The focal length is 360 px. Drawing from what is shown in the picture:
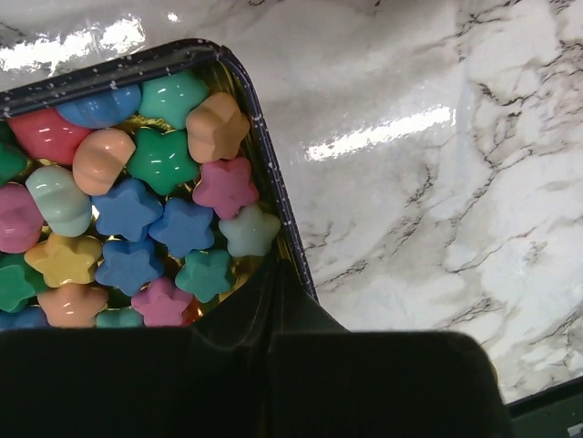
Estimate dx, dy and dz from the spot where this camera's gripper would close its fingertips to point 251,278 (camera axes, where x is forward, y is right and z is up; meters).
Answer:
(-0.032, -0.007, 0.001)

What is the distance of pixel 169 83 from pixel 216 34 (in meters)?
0.027

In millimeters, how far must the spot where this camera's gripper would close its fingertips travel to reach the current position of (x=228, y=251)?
23

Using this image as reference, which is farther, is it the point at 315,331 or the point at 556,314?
the point at 556,314

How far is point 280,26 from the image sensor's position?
12.7 centimetres

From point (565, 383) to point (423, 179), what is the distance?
0.797 feet

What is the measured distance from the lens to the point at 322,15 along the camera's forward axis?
0.128 metres

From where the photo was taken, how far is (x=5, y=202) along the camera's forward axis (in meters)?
0.117

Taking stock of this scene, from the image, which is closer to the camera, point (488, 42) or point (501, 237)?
point (488, 42)

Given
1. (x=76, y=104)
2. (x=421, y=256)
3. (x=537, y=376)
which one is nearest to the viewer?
(x=76, y=104)

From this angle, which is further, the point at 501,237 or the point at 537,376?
the point at 537,376

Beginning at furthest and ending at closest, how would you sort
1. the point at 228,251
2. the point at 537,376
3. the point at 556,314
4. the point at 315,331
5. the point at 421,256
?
1. the point at 537,376
2. the point at 556,314
3. the point at 421,256
4. the point at 228,251
5. the point at 315,331

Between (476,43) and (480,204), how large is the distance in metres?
0.077

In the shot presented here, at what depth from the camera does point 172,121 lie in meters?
0.118

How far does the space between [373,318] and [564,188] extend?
125mm

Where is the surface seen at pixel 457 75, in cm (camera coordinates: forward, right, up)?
(15.0, 6.9, 6.3)

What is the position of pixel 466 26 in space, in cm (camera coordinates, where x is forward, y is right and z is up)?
(14.2, 7.0, 7.9)

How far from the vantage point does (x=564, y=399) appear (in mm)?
296

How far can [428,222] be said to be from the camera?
7.08 inches

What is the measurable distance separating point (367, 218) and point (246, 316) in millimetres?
99

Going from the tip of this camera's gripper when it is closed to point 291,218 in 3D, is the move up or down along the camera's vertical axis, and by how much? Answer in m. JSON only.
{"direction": "up", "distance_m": 0.021}

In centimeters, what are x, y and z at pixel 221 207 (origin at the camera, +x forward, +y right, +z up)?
(13.0, -2.6, 0.6)

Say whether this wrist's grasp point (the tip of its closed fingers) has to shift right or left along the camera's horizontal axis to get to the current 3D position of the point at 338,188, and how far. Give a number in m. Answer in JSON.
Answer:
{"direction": "right", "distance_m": 0.026}

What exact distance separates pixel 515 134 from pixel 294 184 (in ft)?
0.360

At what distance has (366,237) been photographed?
0.175 meters

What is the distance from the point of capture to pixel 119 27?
116mm

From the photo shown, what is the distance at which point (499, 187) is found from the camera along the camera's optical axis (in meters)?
0.181
